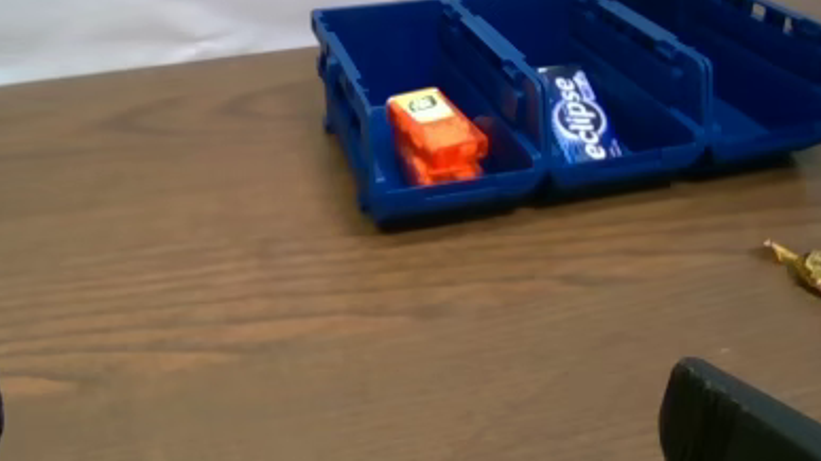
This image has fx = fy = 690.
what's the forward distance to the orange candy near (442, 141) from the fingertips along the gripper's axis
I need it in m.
0.289 m.
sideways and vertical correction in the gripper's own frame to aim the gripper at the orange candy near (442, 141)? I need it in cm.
Right by 5.4 cm; down by 10.2 cm.
